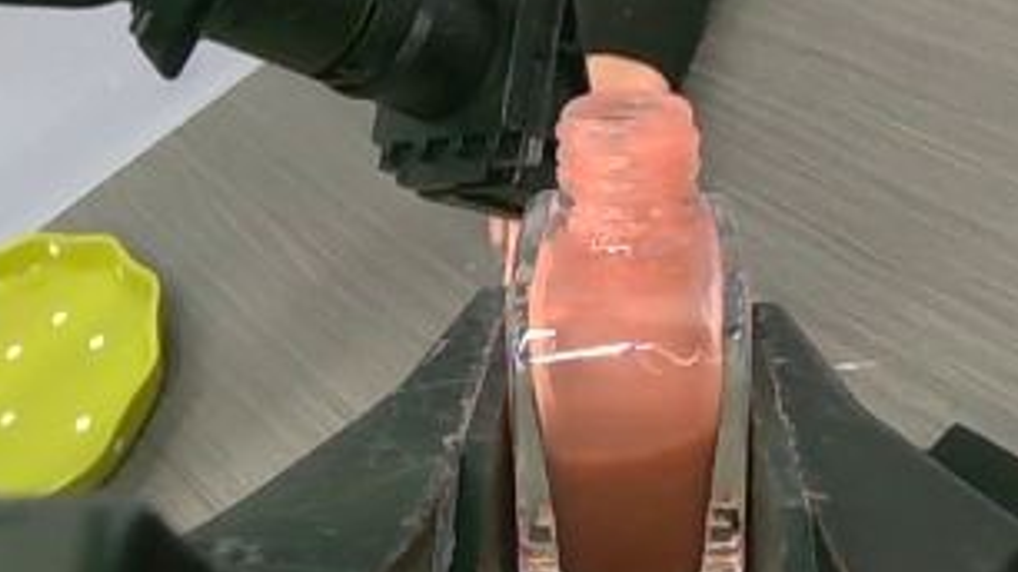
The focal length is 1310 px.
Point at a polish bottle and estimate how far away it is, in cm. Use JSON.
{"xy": [630, 310], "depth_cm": 10.7}
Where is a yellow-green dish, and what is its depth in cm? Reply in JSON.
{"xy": [8, 380], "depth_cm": 62.3}
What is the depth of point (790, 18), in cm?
68.7
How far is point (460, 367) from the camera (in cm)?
11.7
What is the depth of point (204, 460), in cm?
56.9
